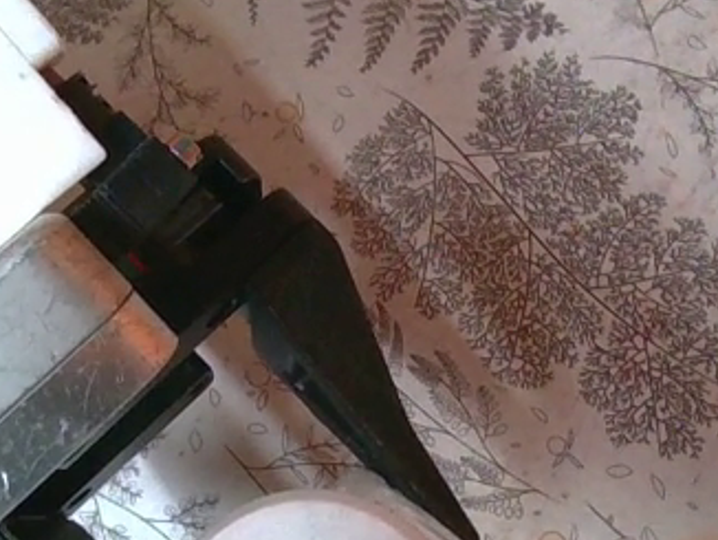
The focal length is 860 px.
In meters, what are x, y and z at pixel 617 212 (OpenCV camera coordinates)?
(0.084, -0.018, 0.281)

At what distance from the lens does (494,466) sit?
0.26 metres

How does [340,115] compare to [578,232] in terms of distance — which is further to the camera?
[340,115]

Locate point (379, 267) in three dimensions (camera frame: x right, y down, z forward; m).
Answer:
(0.007, 0.000, 0.286)

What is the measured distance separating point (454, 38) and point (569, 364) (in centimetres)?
12.3

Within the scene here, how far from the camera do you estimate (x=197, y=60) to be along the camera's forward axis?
12.66 inches

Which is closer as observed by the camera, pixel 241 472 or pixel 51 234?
pixel 51 234

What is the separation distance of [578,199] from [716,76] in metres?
0.06

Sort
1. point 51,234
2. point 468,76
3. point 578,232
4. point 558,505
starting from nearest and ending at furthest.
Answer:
point 51,234, point 558,505, point 578,232, point 468,76

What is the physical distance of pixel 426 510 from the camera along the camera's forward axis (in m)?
0.18

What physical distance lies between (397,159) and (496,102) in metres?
0.04

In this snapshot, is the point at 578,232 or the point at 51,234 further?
the point at 578,232

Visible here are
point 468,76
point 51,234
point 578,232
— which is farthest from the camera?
point 468,76

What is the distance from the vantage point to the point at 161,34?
1.073 feet

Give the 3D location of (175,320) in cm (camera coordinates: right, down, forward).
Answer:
(-3.6, 1.0, 16.8)

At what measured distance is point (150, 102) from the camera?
31.8cm

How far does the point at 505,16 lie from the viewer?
0.31 meters

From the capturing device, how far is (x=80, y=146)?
0.11 meters

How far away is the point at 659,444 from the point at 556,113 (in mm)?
115

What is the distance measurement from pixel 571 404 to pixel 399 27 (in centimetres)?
14.7

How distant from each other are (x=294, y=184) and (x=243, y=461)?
0.10 meters

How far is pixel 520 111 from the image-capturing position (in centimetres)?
29.7

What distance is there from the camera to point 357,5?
0.32 metres
